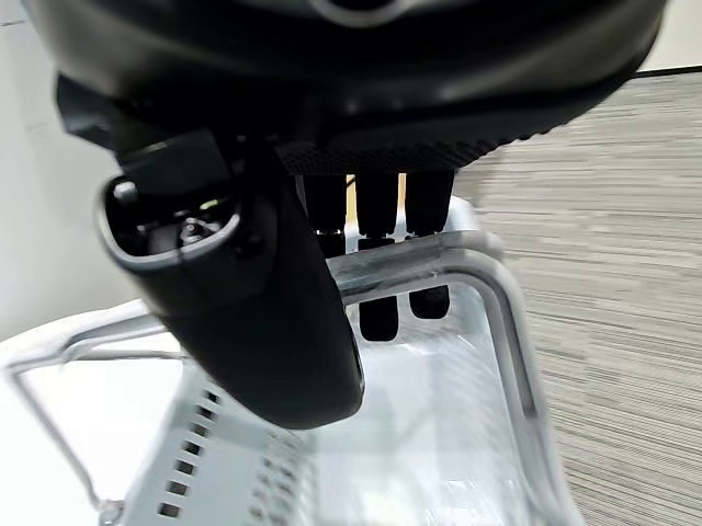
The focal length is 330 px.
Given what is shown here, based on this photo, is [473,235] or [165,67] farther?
[473,235]

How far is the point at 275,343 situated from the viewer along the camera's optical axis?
61mm

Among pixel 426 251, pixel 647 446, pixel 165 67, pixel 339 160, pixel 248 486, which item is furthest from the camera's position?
pixel 647 446

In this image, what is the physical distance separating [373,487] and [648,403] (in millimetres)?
755

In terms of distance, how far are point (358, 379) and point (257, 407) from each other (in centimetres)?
2.4

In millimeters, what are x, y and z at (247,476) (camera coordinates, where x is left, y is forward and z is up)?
(93, 301, -184)

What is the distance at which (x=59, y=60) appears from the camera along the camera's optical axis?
46mm

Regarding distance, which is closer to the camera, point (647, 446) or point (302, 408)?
point (302, 408)

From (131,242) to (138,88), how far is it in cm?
2.3

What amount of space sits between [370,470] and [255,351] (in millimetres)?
353

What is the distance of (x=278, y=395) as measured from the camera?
0.070m

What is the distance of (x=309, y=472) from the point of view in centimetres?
35.6

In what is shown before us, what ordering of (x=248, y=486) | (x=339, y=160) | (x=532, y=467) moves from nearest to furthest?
(x=339, y=160)
(x=532, y=467)
(x=248, y=486)

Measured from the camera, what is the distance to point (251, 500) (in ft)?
0.986

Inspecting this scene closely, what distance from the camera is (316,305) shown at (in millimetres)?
63

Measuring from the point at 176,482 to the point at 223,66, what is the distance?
0.300 m

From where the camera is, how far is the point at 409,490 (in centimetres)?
33.4

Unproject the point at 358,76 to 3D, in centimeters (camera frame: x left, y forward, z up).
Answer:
(-0.1, 4.7, 2.8)

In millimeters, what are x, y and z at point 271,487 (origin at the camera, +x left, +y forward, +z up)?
(76, 321, -207)

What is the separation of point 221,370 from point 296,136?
0.045 metres

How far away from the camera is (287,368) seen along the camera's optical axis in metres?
0.066

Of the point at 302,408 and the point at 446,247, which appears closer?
the point at 302,408

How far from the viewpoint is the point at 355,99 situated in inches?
1.94
